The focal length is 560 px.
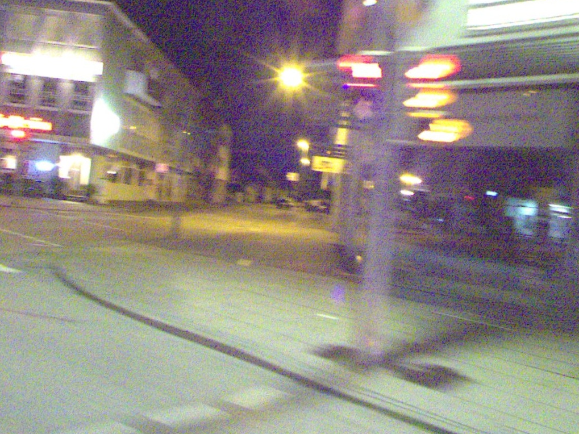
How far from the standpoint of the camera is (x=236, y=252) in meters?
14.7

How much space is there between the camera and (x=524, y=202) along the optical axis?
1374 cm

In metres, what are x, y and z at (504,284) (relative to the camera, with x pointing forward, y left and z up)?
(8.53, -3.35, -1.02)

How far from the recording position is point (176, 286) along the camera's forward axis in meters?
8.79

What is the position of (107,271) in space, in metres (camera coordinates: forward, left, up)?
(9.60, 3.01, -0.87)

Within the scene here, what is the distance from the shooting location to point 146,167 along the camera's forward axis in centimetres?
4194

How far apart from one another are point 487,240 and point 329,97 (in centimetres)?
474

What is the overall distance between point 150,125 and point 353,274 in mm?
31233

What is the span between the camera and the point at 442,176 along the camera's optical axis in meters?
15.9

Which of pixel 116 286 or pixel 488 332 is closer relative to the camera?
pixel 488 332

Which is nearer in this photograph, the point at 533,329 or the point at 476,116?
the point at 533,329

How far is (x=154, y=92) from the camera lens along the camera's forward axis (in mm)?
34247

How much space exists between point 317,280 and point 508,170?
6226 millimetres

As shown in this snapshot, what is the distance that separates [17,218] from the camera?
1951cm

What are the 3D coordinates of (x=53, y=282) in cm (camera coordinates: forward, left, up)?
(859, 348, -93)

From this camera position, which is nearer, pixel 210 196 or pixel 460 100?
pixel 460 100

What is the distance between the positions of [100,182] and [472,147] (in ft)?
91.9

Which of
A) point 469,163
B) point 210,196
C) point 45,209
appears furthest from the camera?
point 210,196

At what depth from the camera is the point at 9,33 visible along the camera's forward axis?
3010cm

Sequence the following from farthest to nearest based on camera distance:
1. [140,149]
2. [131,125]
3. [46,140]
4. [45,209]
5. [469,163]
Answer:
1. [140,149]
2. [131,125]
3. [46,140]
4. [45,209]
5. [469,163]

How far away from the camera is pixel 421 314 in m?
8.15

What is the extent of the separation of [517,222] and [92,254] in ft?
32.6

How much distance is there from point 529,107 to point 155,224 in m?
18.0
